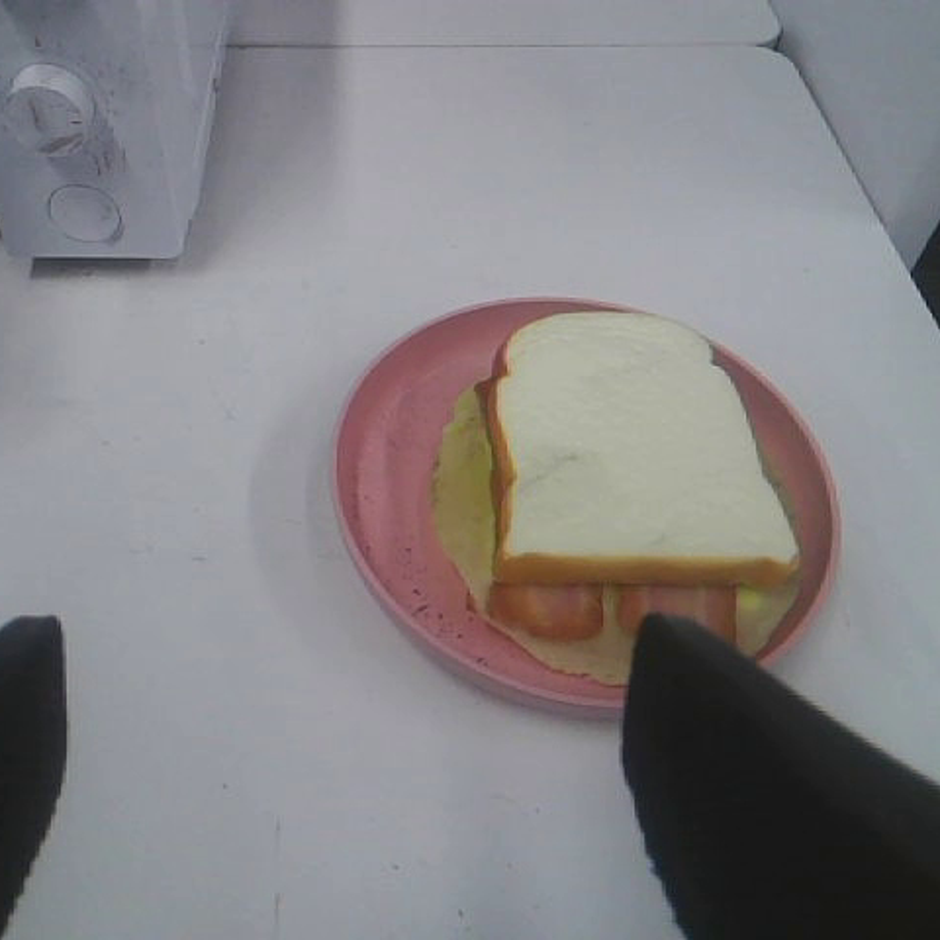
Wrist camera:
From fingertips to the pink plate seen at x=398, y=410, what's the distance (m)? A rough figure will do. about 0.34 metres
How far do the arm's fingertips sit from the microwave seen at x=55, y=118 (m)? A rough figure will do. about 0.38 metres
